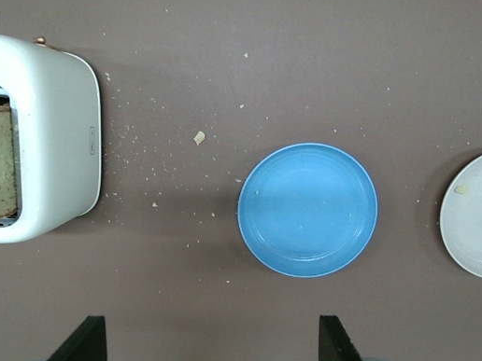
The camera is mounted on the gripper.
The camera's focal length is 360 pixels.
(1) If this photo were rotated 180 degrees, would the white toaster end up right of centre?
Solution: Yes.
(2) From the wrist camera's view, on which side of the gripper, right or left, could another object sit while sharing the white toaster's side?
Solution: Left.
